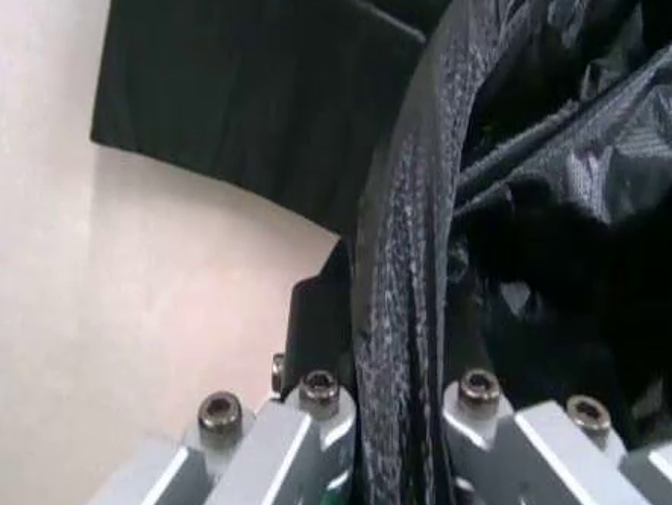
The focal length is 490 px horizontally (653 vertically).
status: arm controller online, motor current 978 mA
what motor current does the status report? the status reports a motor current of 978 mA.
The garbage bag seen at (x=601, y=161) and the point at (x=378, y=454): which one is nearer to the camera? The point at (x=378, y=454)
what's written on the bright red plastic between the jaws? the plastic between the jaws is black, not red, and there's no writing visible on it.
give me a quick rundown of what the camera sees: a silver and black gripper at the bottom has bunched black plastic between its jaws. more shiny, crumpled black plastic fills the right side, and a flat dark piece hangs at the top left. the background on the left is a pale, creamy pinkish surface.
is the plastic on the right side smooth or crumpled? crumpled and creased
